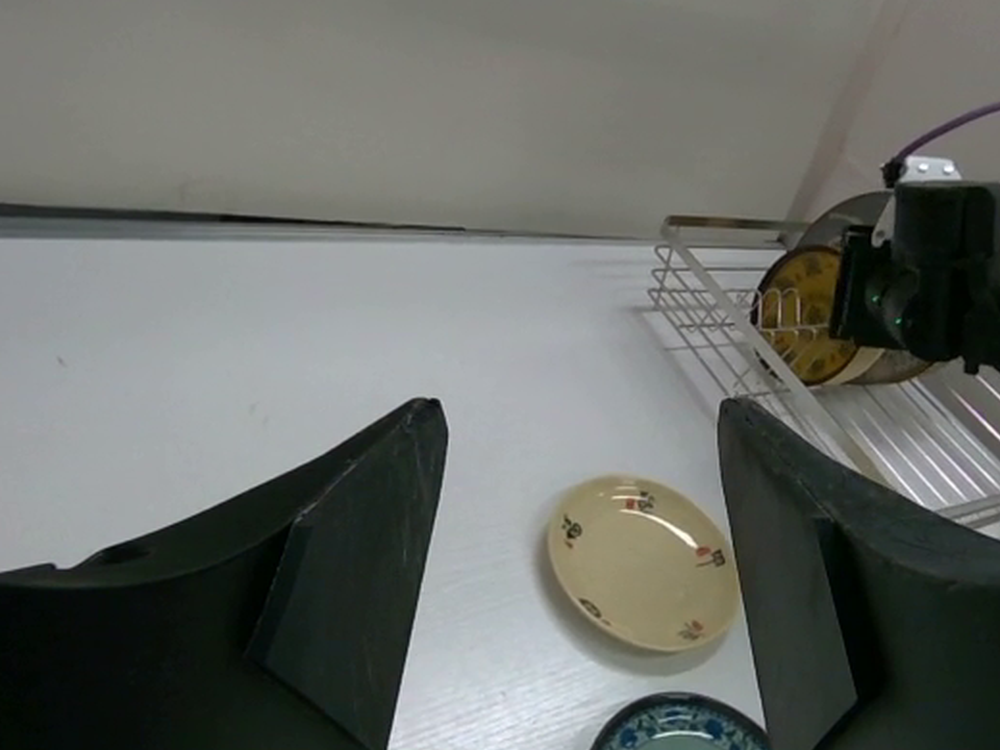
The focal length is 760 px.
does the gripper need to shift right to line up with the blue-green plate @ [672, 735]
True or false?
True.
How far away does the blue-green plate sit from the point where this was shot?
45.3 centimetres.
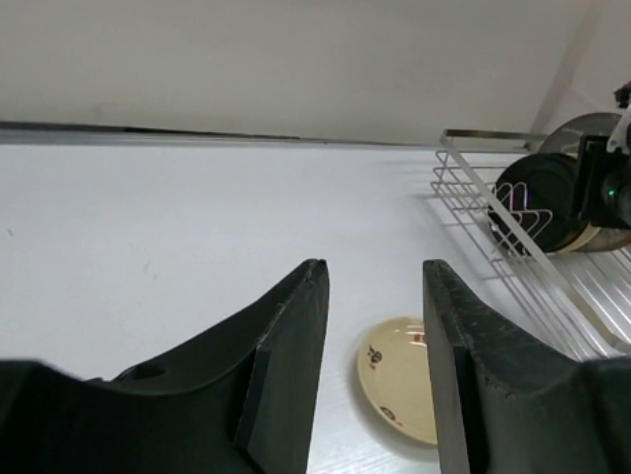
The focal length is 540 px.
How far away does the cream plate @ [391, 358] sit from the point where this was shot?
56.0 centimetres.
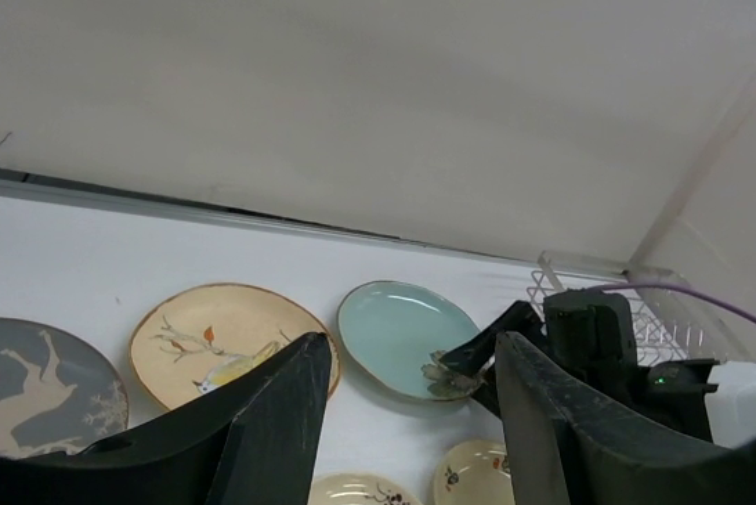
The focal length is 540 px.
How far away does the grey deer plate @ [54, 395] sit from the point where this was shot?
44.1 centimetres.
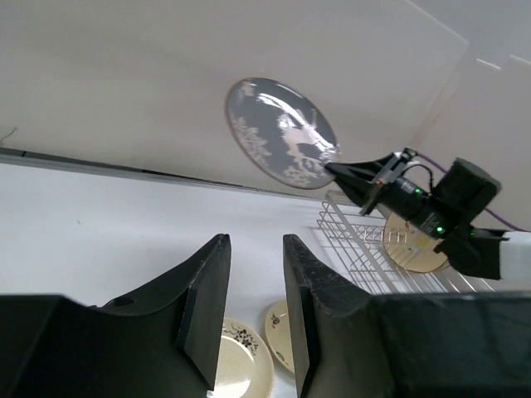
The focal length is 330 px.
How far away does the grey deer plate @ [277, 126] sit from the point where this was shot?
48.6 centimetres.
